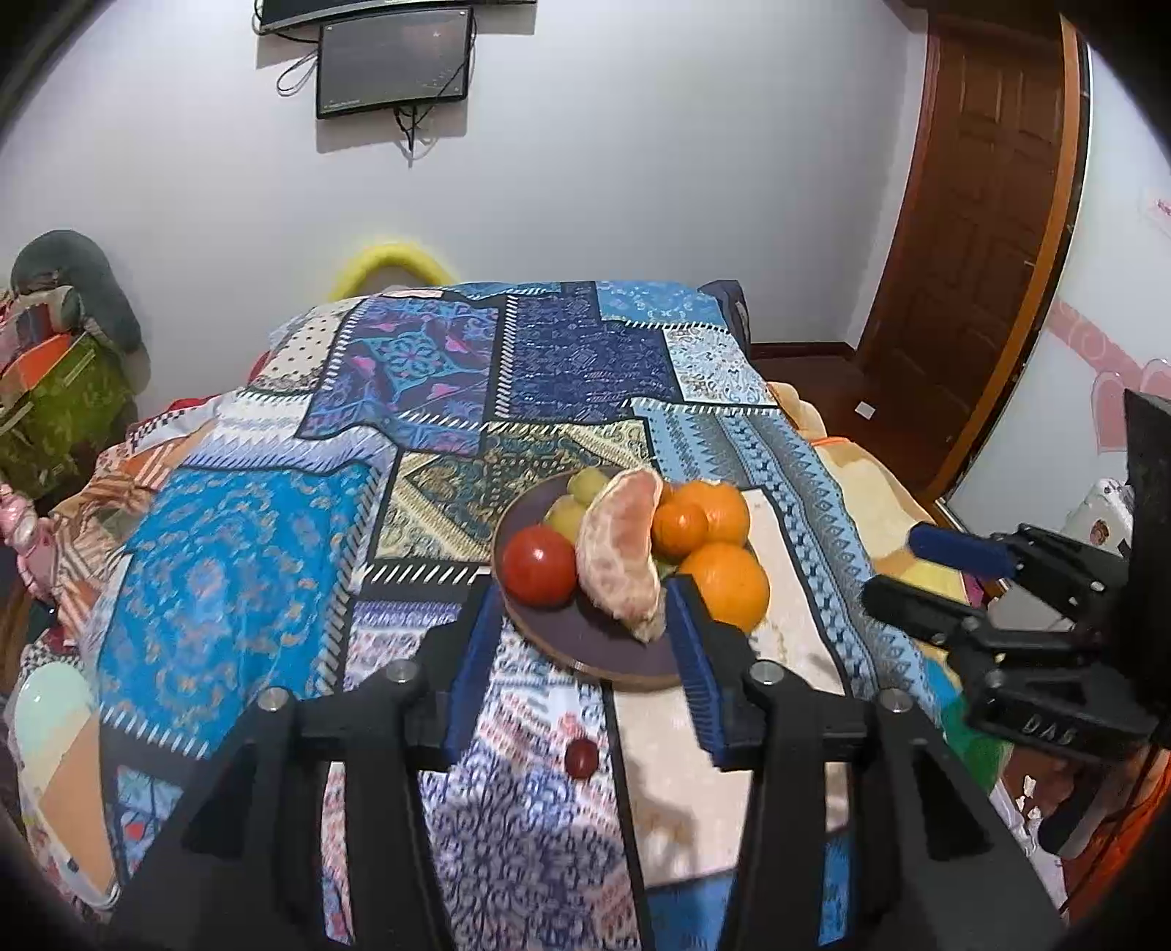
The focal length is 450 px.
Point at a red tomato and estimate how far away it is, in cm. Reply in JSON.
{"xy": [536, 563], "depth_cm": 26.5}
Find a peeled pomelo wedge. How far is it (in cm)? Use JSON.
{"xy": [623, 550], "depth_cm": 26.5}
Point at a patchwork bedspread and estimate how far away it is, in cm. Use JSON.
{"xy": [439, 411], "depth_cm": 43.6}
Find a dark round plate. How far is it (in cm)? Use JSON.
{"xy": [585, 647], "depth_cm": 26.1}
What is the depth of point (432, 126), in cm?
88.9
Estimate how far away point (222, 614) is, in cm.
21.7
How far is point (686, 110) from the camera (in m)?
1.054
